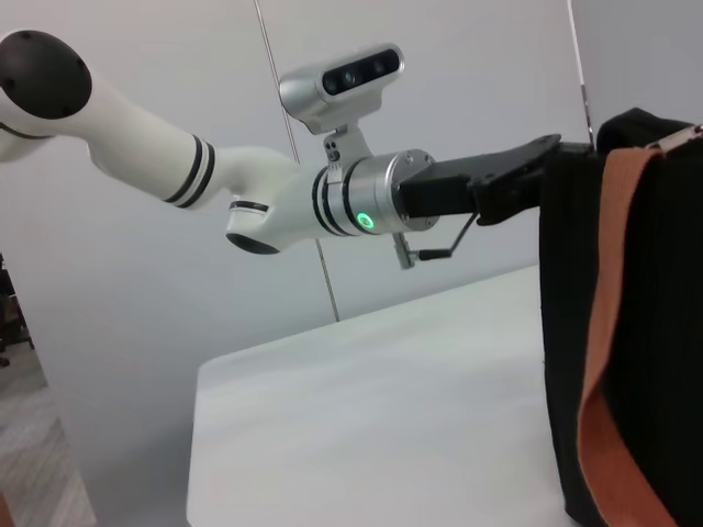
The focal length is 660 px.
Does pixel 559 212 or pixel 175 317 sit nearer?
pixel 559 212

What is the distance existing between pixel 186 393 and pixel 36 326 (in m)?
0.21

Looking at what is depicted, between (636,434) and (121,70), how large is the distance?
0.72 m

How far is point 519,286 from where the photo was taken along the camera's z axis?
0.90 metres

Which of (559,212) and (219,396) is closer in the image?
(559,212)

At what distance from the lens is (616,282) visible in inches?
13.06

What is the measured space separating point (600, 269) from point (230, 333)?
645 mm

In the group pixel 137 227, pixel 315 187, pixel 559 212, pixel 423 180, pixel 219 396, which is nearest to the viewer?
pixel 559 212

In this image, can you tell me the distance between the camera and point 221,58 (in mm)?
829

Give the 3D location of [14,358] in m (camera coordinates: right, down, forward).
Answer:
(-1.727, 0.470, 3.372)

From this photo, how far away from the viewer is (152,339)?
0.90 m

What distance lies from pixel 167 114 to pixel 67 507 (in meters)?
1.42

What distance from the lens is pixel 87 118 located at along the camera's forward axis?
46.8 centimetres

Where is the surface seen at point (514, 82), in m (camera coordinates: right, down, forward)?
(0.210, -0.246, 0.901)

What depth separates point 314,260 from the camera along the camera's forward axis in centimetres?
89.8

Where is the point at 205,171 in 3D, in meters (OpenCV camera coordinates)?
(-0.123, -0.075, 0.537)

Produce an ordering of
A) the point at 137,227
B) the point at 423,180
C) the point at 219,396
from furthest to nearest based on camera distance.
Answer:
the point at 137,227 → the point at 219,396 → the point at 423,180

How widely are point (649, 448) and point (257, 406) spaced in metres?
0.44

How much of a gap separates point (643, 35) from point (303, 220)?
1.651 feet

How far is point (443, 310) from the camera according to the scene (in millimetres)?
869

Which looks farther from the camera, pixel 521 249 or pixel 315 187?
pixel 521 249

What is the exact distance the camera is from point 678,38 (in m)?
0.73

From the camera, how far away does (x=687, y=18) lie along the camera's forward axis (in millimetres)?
711
